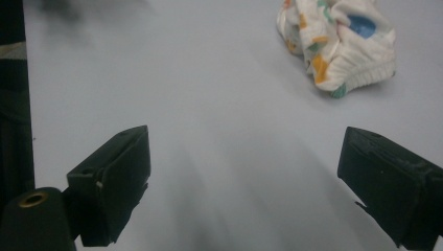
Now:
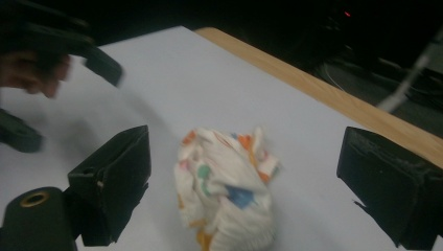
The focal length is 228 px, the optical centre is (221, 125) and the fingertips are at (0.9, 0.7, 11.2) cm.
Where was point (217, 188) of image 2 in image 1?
[340, 14]
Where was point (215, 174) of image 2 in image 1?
[339, 1]
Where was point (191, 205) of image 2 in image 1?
[316, 22]
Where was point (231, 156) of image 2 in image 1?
out of view
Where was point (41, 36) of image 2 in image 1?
out of view
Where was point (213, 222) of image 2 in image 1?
[332, 48]
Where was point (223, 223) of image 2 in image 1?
[343, 48]
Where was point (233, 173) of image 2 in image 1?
[359, 1]
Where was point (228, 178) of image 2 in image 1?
[353, 5]
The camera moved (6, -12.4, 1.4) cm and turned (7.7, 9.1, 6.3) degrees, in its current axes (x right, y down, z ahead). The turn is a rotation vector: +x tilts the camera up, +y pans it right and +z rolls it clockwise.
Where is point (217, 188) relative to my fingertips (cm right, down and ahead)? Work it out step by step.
Match in image 1: (340, 14)
Lens distortion: small
With the camera's turn undone = (340, 14) rotated by (-7.7, -9.1, -6.3) degrees = (283, 46)
Disparity in y = 46 - 188 = -142 px
Pixels from centre = 46 - 125 = -79 px
Depth = (focal length * move down - pixels from centre * move ahead) / disparity = (228 * (-12.4) - (-79) * 1.4) / (-142) = (-2827.2 - (-110.6)) / (-142) = -2716.6 / (-142) = 19.1 cm
Right of the camera = (x - centre x) * depth / focal length = (217 - 221) * 19.1 / 228 = -0.3 cm
Down from the camera = (y - centre y) * depth / focal length = (188 - 125) * 19.1 / 228 = 5.3 cm
From the fingertips = (right, down, depth) - fingertips = (-0.3, 5.3, 19.1) - (0.9, 0.7, 11.2) = (-1.2, 4.6, 7.9) cm
Between the fingers? no
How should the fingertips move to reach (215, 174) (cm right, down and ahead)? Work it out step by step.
Match in image 1: (339, 1)
Lens distortion: small
With the camera's turn undone = (339, 1) rotated by (-7.7, -9.1, -6.3) degrees = (280, 35)
Disparity in y = 35 - 174 = -139 px
Pixels from centre = 35 - 125 = -90 px
Depth = (focal length * move down - pixels from centre * move ahead) / disparity = (228 * (-12.4) - (-90) * 1.4) / (-139) = (-2827.2 - (-126)) / (-139) = -2701.2 / (-139) = 19.4 cm
Right of the camera = (x - centre x) * depth / focal length = (215 - 221) * 19.4 / 228 = -0.5 cm
Down from the camera = (y - centre y) * depth / focal length = (174 - 125) * 19.4 / 228 = 4.2 cm
From the fingertips = (right, down, depth) - fingertips = (-0.5, 4.2, 19.4) - (0.9, 0.7, 11.2) = (-1.4, 3.5, 8.2) cm
Between the fingers? no
